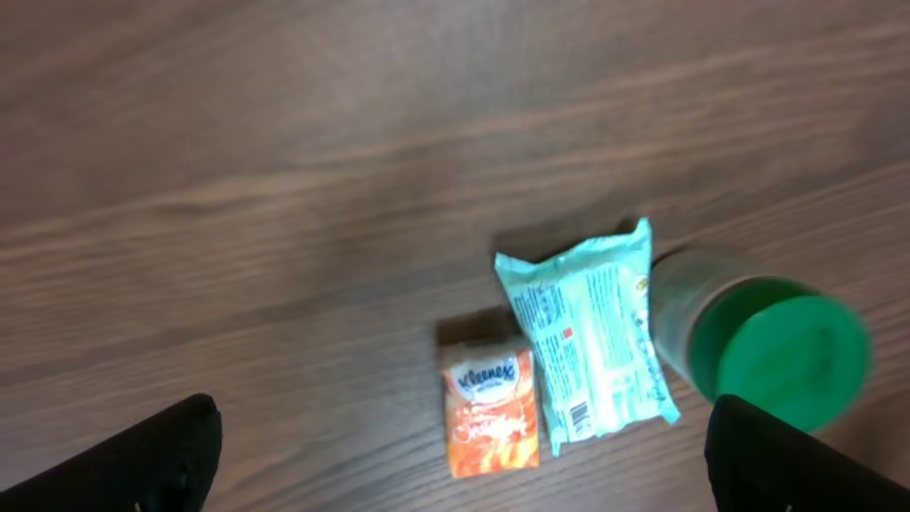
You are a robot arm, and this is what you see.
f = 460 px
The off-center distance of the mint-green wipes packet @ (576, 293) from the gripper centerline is 63 mm to the right.
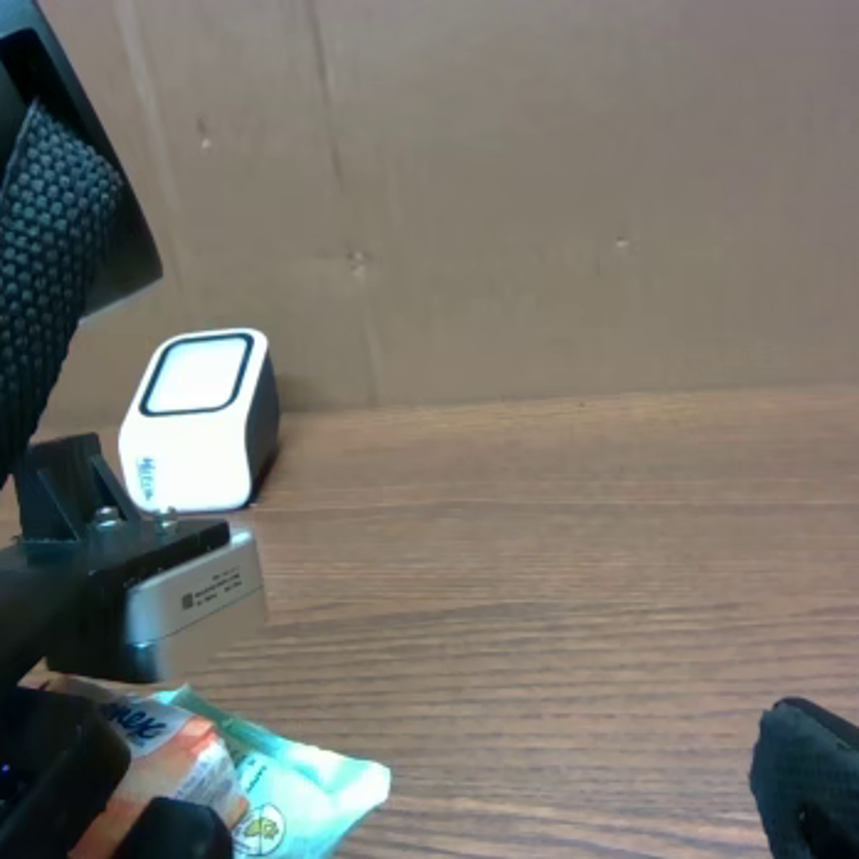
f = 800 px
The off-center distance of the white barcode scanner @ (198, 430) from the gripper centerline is 116 mm to the left.
